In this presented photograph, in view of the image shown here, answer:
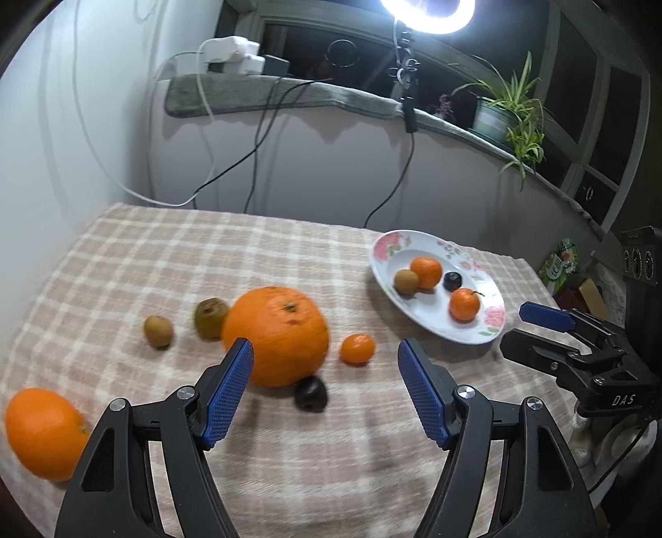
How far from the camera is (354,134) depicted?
41.5 cm

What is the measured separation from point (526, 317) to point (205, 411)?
0.252 metres

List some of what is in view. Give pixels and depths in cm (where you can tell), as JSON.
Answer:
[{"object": "ring light", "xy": [426, 16]}, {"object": "checked cloth", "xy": [206, 257], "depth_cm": 25.6}, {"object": "large orange", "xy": [274, 335], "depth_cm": 14.6}, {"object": "small tangerine", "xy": [356, 349], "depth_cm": 19.4}]

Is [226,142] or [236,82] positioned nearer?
[236,82]

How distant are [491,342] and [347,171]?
388mm

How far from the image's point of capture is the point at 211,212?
321 millimetres

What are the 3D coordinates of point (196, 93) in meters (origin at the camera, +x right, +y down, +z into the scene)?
(-0.227, -0.316, 0.317)

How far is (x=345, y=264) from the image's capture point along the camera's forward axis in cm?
29.9

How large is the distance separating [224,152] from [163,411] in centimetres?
47.0

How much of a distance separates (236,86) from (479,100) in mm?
579

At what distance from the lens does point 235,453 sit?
0.127m

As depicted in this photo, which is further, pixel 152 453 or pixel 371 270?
pixel 371 270

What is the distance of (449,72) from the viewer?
0.830m

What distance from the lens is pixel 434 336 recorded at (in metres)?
0.244

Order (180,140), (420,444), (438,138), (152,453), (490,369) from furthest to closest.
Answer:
1. (438,138)
2. (180,140)
3. (490,369)
4. (420,444)
5. (152,453)

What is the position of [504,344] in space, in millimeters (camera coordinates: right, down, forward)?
(106, 42, 120)

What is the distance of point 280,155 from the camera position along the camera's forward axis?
433 mm

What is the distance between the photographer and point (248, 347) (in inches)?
4.38
